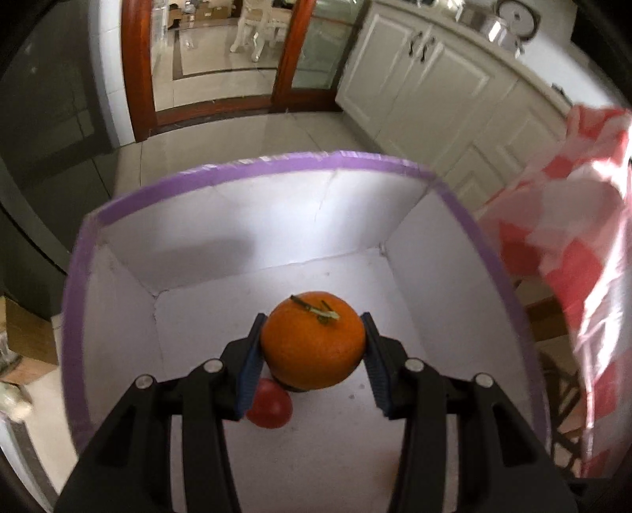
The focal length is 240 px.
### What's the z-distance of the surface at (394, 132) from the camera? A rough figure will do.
~35 inches.

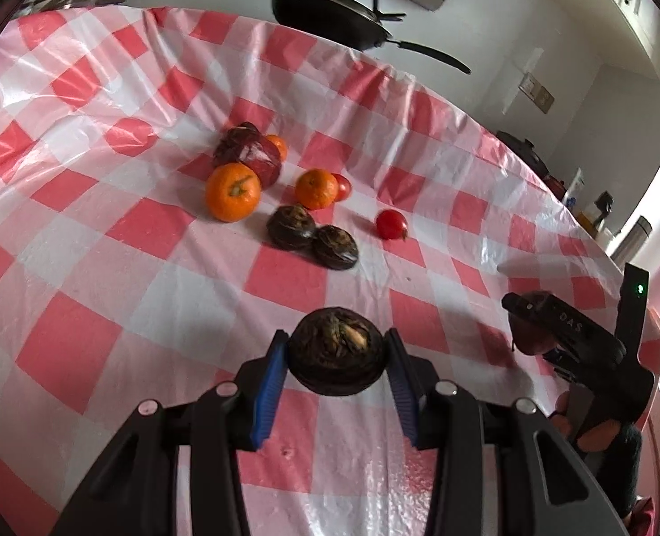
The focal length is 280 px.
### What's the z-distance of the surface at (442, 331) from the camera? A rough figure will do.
~9 inches.

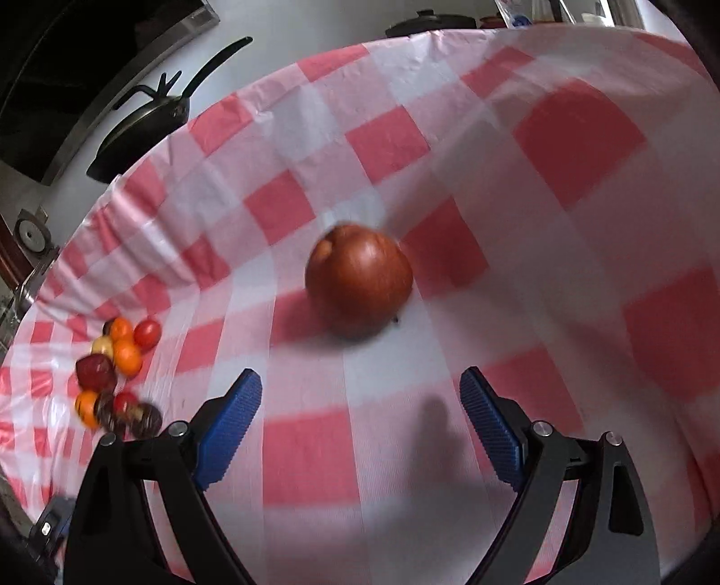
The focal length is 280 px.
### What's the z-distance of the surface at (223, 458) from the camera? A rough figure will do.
~3 inches.

